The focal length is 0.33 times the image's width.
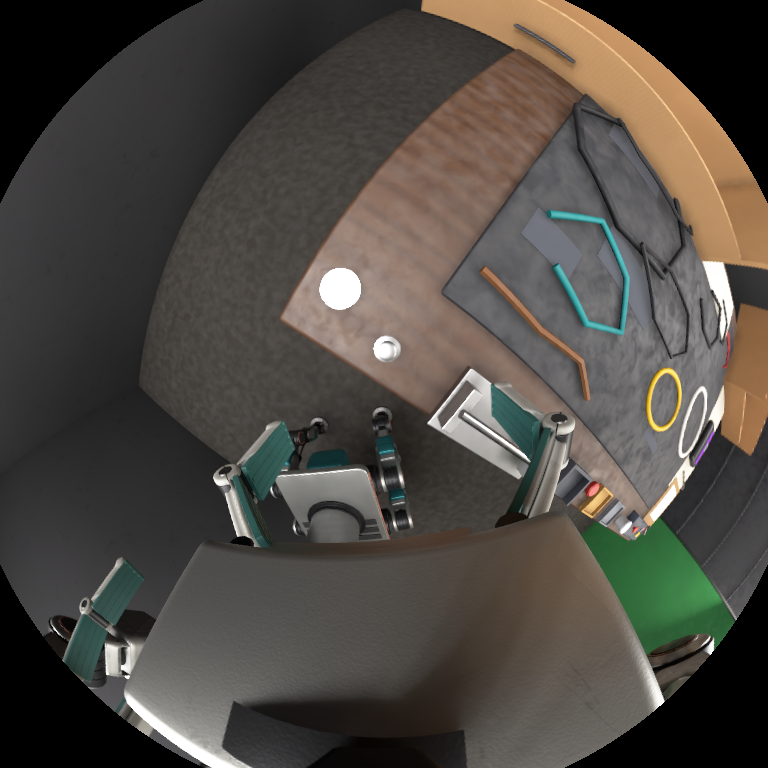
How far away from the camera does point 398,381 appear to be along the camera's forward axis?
1.390ft

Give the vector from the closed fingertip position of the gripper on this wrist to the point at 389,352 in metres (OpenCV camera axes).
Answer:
(0.006, -0.071, 0.213)

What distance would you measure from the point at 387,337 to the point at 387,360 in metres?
0.04

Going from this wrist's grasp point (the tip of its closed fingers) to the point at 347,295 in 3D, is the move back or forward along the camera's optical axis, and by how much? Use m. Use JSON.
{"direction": "forward", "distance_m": 0.203}

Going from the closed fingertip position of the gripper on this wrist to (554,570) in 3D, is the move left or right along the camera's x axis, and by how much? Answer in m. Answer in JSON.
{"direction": "right", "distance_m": 0.028}

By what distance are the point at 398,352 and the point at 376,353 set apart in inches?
1.37

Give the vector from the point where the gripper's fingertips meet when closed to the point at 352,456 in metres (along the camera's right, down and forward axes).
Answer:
(-0.171, 0.365, 1.155)

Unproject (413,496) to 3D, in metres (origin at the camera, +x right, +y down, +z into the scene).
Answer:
(0.176, 0.670, 1.417)

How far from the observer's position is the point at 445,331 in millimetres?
395

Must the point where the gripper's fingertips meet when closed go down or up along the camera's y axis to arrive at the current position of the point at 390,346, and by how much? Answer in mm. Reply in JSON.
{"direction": "up", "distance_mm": 80}

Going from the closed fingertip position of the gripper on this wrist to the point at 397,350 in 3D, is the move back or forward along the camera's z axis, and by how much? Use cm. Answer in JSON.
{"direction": "forward", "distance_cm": 22.9}

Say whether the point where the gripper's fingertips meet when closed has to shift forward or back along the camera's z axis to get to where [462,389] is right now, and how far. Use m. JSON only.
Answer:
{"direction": "forward", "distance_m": 0.221}

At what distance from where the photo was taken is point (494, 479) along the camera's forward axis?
137.5 cm

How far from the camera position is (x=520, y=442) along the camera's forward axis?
123mm

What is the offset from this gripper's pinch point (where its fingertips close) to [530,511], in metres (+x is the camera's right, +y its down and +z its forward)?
(0.045, 0.018, -0.105)

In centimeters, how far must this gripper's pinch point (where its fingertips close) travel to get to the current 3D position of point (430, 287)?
27.5

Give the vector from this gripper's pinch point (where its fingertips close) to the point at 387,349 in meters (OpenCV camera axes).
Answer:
(0.003, -0.076, 0.211)

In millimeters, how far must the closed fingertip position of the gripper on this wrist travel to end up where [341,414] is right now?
1102

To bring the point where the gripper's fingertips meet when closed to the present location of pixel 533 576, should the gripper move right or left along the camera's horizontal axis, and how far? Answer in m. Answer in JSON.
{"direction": "right", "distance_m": 0.024}

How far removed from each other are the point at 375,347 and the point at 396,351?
34mm
